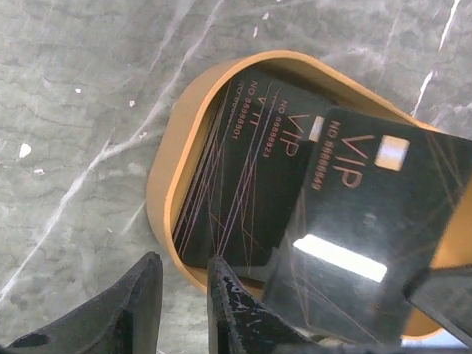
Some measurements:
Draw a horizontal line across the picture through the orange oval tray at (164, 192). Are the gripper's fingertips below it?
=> yes
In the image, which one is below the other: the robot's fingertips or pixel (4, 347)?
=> pixel (4, 347)
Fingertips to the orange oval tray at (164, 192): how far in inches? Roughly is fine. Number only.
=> 1
